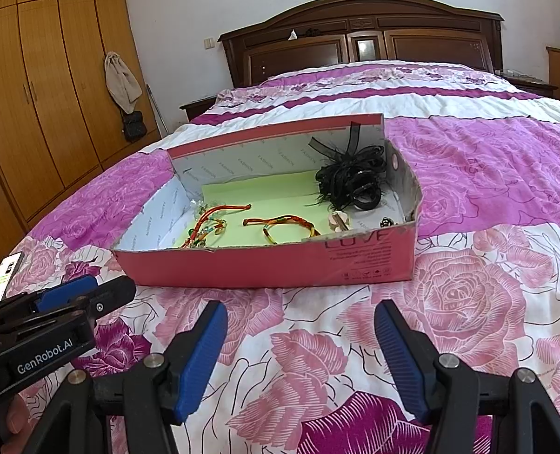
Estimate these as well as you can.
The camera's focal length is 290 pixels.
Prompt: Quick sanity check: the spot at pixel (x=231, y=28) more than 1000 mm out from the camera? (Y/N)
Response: Y

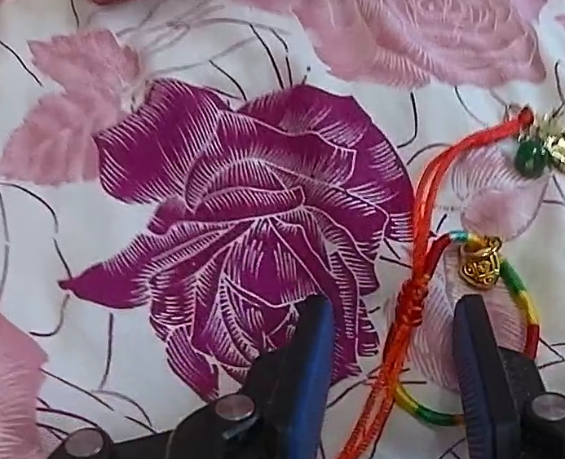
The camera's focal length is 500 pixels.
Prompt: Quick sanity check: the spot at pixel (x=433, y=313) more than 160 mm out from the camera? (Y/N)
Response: N

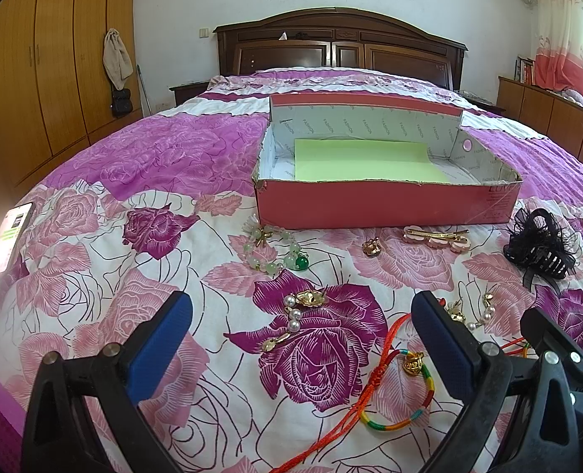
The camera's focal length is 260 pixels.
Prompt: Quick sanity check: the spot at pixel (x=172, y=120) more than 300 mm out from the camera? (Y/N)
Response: Y

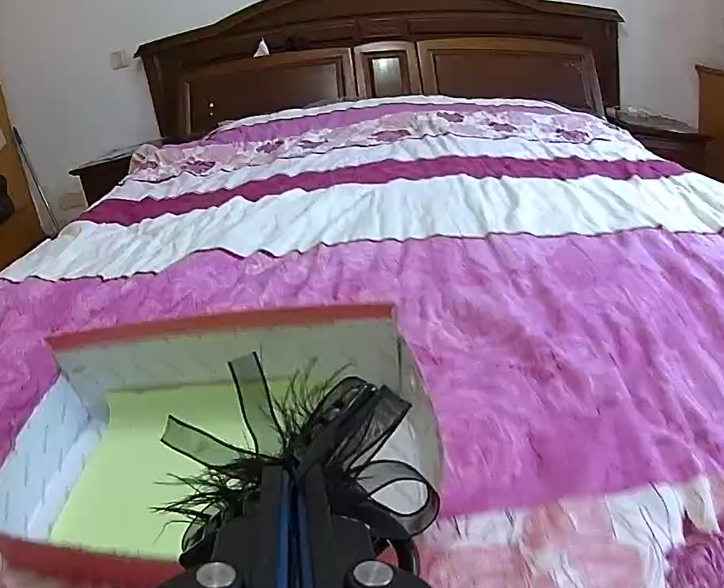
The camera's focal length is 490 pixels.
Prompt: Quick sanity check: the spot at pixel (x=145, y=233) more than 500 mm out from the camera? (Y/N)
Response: Y

